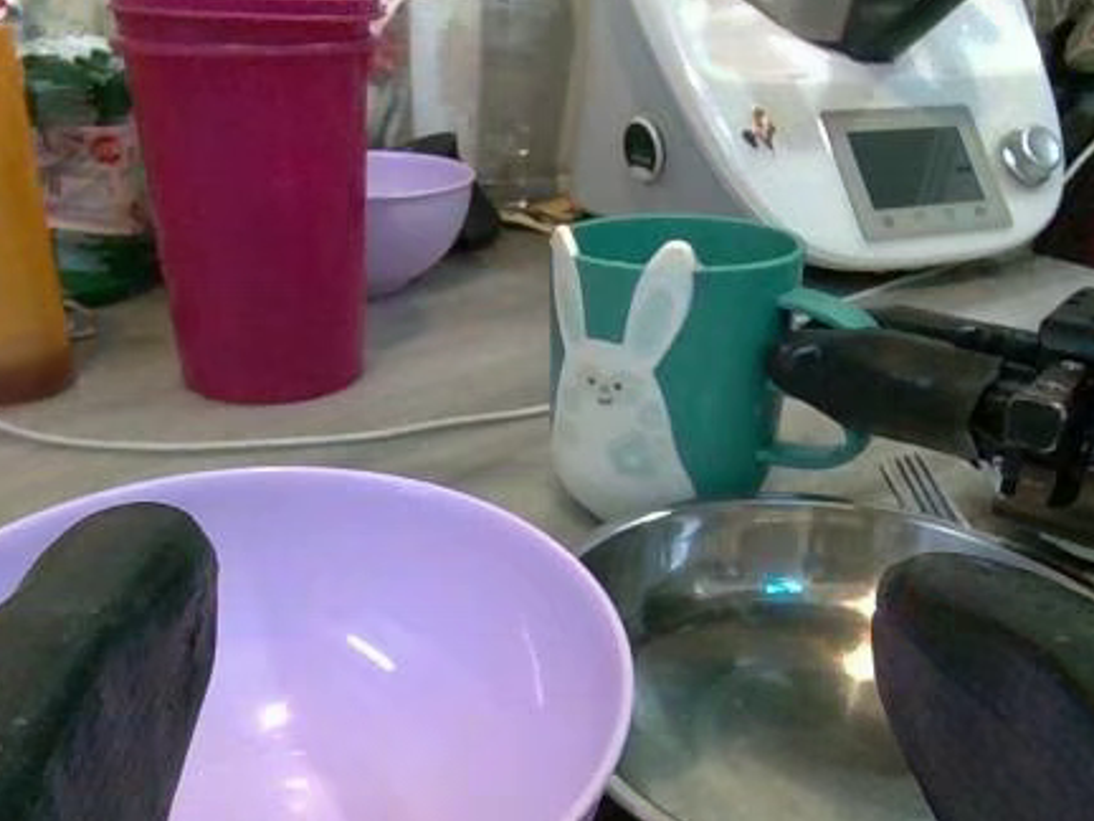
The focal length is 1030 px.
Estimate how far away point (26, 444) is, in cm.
41.4
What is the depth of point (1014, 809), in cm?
7.8
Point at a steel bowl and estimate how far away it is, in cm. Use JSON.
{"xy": [763, 763], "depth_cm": 25.6}
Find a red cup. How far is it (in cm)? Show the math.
Position in the image: (251, 130)
Edges: (245, 45), (249, 402)
Apparent size = √((249 - 245)² + (402 - 45)²) = 357 px
True size ≈ 14.4 cm
Depth = focal length · true size / apparent size = 1030 · 14.4 / 357 = 41.5 cm
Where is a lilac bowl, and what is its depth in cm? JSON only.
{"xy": [414, 720], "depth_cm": 23.9}
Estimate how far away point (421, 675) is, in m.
0.242
